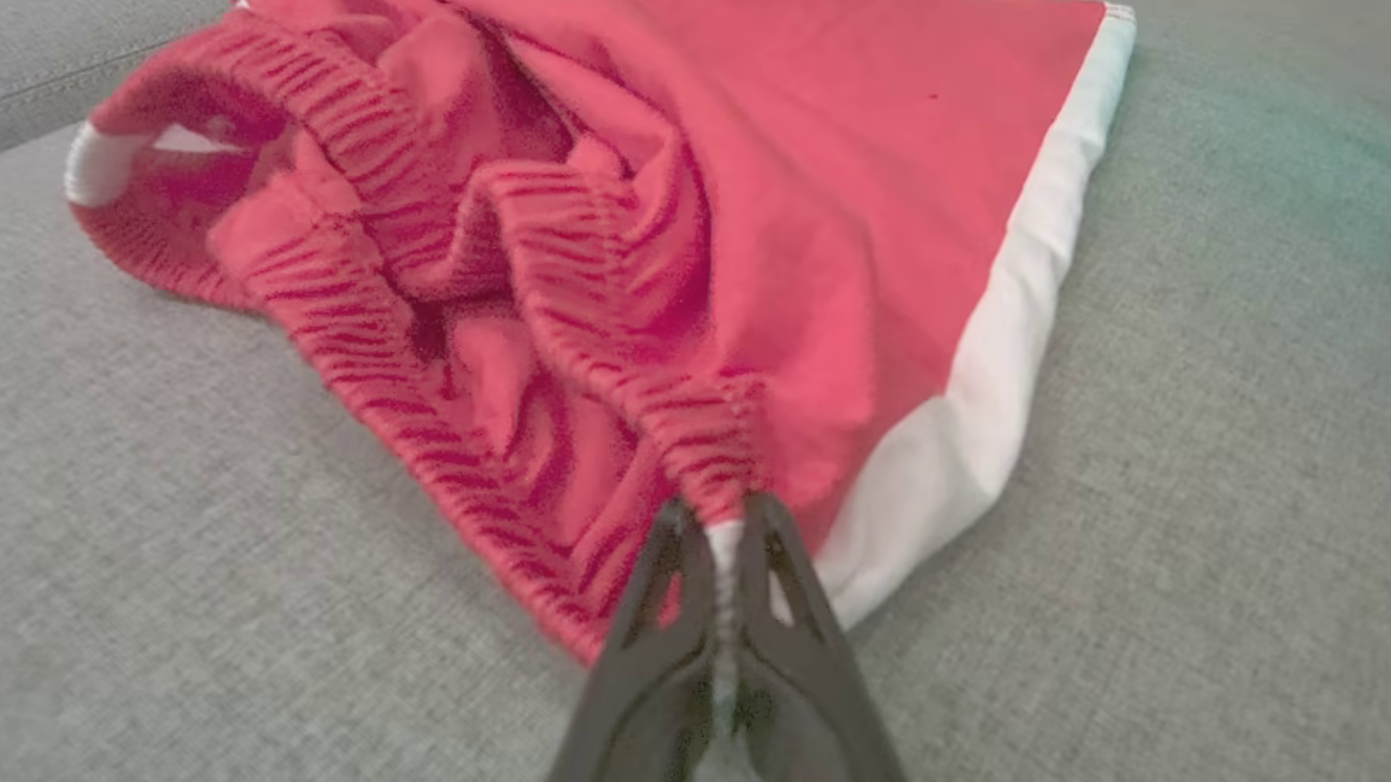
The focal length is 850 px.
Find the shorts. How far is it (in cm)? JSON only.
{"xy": [737, 138], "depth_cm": 13.8}
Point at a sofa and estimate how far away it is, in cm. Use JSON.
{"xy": [1341, 485], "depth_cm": 15.3}
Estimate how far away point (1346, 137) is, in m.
0.257
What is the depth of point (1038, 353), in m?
0.156
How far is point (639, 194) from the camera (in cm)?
13.7
